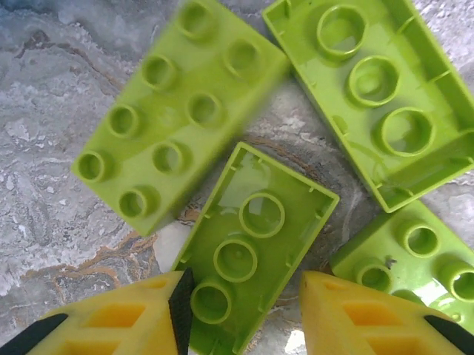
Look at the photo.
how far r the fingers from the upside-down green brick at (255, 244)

My estimate: 18 millimetres.

